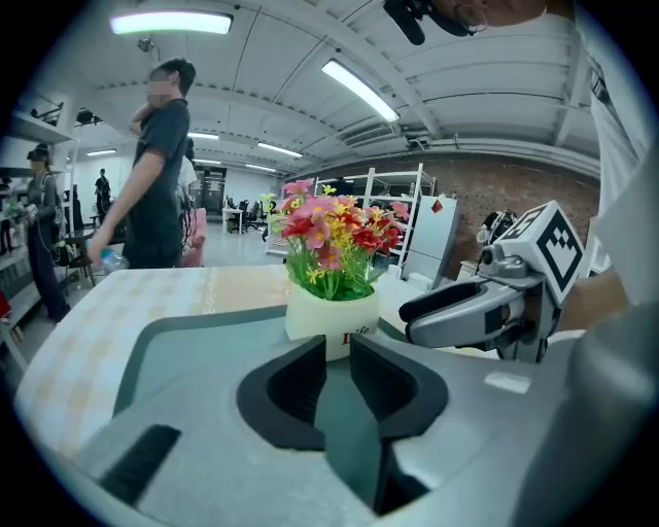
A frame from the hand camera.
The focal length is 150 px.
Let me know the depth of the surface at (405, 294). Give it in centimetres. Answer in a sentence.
In this image, the depth of the surface at (405, 294) is roughly 40 cm.

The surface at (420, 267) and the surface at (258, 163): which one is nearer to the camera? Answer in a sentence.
Out of the surface at (420, 267) and the surface at (258, 163), closest to the camera is the surface at (420, 267).

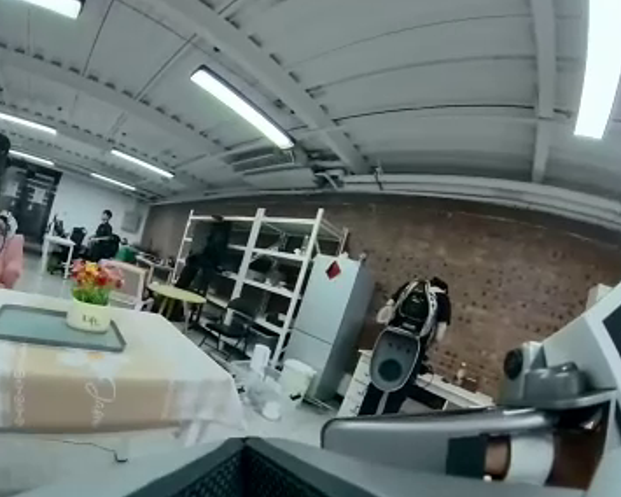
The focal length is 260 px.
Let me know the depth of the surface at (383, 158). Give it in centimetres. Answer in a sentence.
In this image, the depth of the surface at (383, 158) is roughly 341 cm.

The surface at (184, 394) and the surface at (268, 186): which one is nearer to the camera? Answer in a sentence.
Out of the surface at (184, 394) and the surface at (268, 186), closest to the camera is the surface at (184, 394).

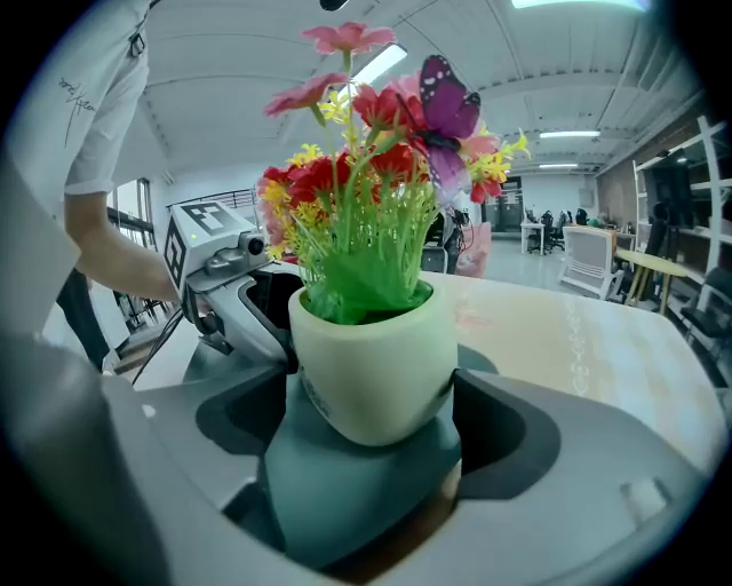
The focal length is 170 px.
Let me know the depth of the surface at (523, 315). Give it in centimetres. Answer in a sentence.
In this image, the depth of the surface at (523, 315) is roughly 18 cm.

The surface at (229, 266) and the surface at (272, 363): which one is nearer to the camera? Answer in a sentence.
Out of the surface at (229, 266) and the surface at (272, 363), closest to the camera is the surface at (272, 363).

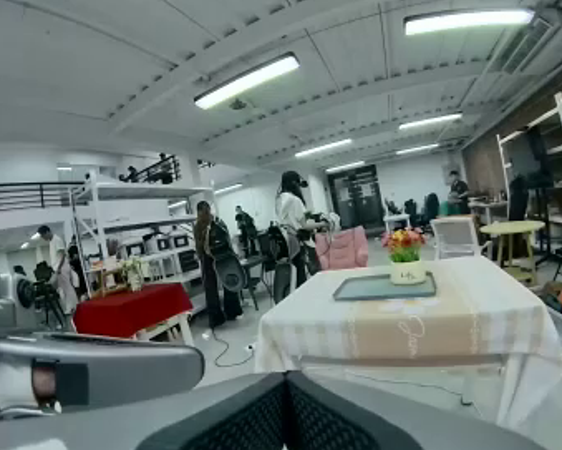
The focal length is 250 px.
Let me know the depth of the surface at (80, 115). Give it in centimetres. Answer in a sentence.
In this image, the depth of the surface at (80, 115) is roughly 265 cm.

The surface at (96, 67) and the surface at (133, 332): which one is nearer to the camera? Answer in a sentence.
Out of the surface at (96, 67) and the surface at (133, 332), closest to the camera is the surface at (133, 332).

